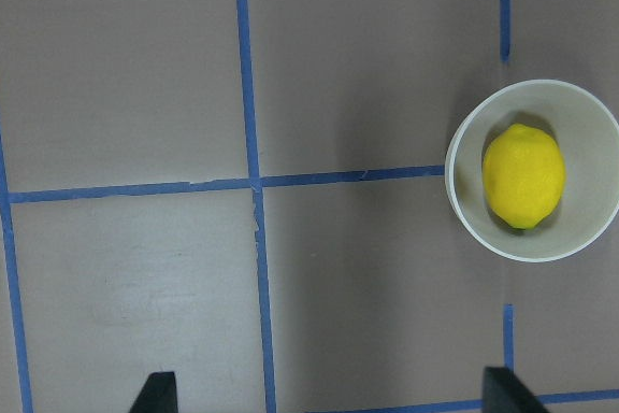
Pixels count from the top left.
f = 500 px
Prompt: Ignore everything else; how wide is the lemon?
Response: Around 0.068m.

Prompt: If I drew a straight line from the bowl at <560, 108> to the lemon at <524, 174>, how long would it be?
Response: Around 0.070m.

